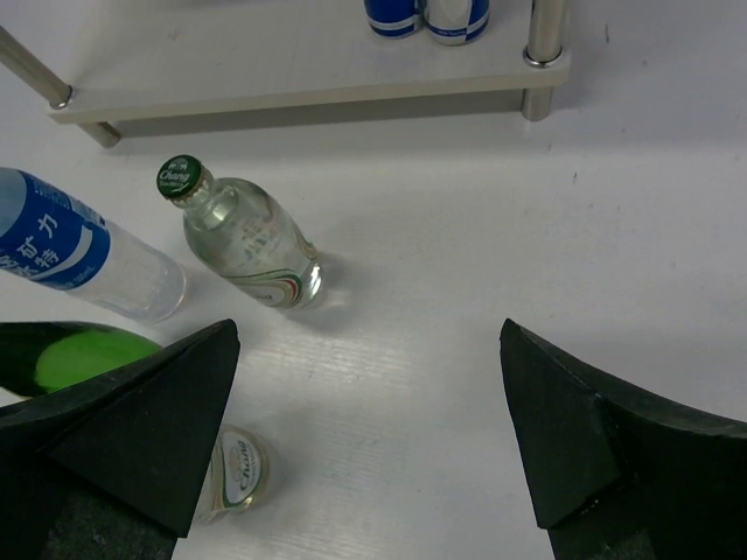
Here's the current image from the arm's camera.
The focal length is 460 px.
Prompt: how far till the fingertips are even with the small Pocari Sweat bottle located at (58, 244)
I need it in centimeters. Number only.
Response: 12.5

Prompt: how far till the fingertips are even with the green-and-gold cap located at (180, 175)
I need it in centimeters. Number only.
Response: 11.9

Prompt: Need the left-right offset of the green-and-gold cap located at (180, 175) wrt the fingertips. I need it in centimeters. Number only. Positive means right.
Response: -10.6

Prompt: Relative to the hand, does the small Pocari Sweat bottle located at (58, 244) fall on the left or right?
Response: left

